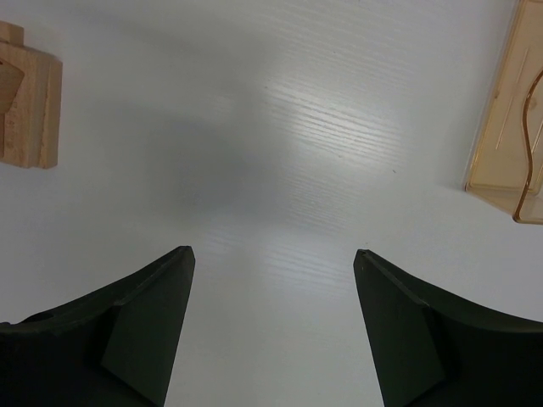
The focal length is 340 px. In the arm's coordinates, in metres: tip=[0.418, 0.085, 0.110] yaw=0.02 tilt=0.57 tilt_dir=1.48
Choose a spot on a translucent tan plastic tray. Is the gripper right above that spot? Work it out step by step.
Translucent tan plastic tray: pixel (506, 171)
Going straight down, the gripper lands at: (261, 190)
Gap right in the picture ≈ 0.206 m
Gap up in the picture ≈ 0.012 m
Picture right, in the arm's axes = (cos(yaw), sin(yaw)) = (cos(0.02), sin(0.02)) = (1.000, 0.020)
Picture up, in the arm's axes = (-sin(yaw), cos(yaw)) = (-0.020, 1.000)
Move = gap right · picture right + gap up · picture up = 0.206 · (1.000, 0.020) + 0.012 · (-0.020, 1.000) = (0.206, 0.016) m
New position = tip + move = (0.418, 0.085) + (0.206, 0.016) = (0.624, 0.101) m
Length of the move = √(0.206² + 0.016²) = 0.207 m
Lined up (within 0.02 m)? 0.207 ≥ 0.02, so no
